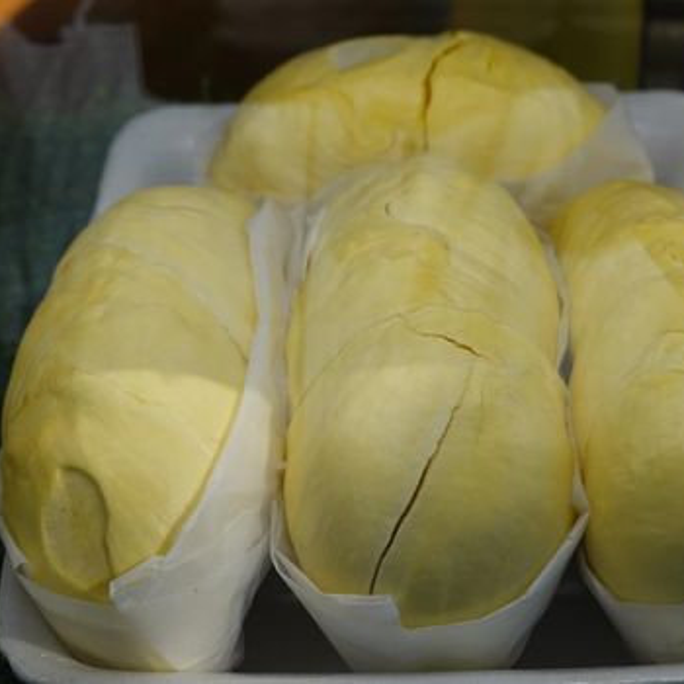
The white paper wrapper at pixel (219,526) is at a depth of 70.1 cm.
